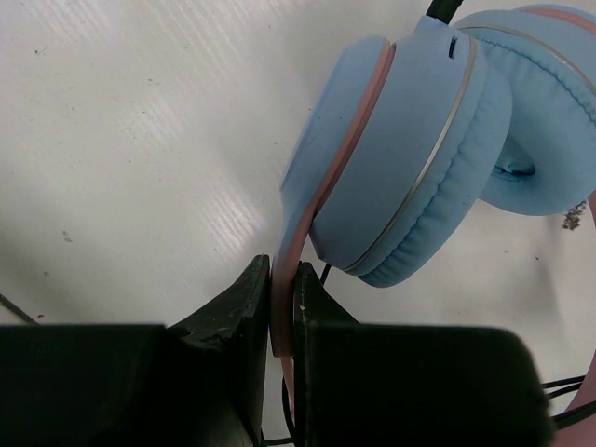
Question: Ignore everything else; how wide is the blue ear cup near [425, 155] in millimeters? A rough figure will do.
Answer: 35 mm

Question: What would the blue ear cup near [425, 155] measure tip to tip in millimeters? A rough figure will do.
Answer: 76 mm

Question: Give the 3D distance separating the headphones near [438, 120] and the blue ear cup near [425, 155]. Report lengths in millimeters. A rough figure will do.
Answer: 9 mm

